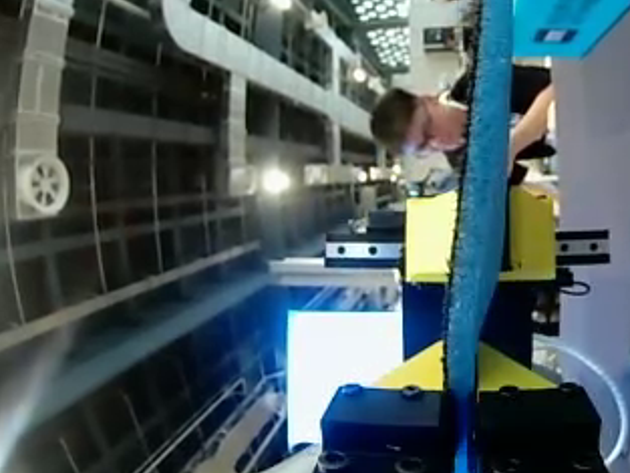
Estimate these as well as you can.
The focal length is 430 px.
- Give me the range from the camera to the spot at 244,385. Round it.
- 8.0m
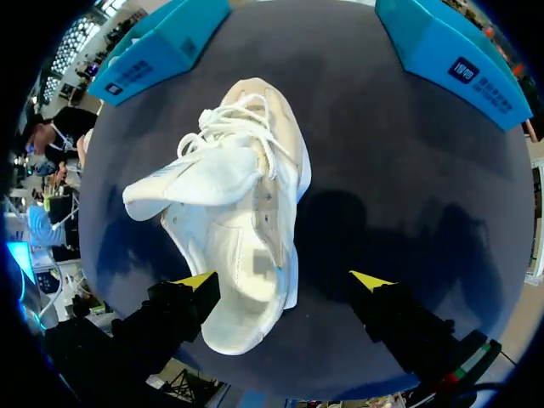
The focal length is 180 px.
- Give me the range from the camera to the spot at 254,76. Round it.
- 0.2m
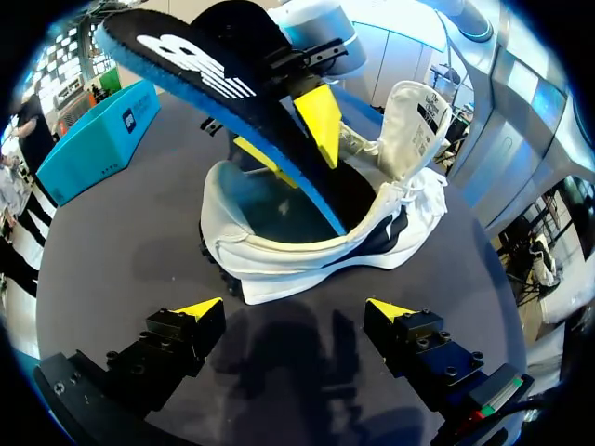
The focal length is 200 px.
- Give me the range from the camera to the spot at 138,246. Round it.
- 0.2m
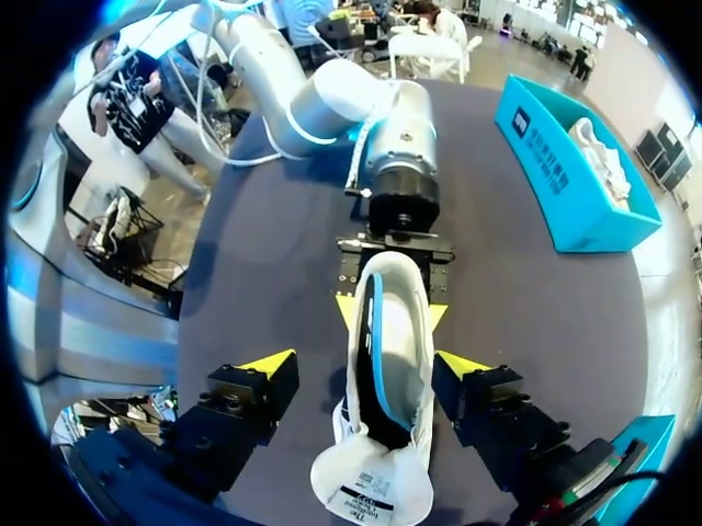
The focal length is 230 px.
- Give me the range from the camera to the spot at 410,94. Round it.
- 0.3m
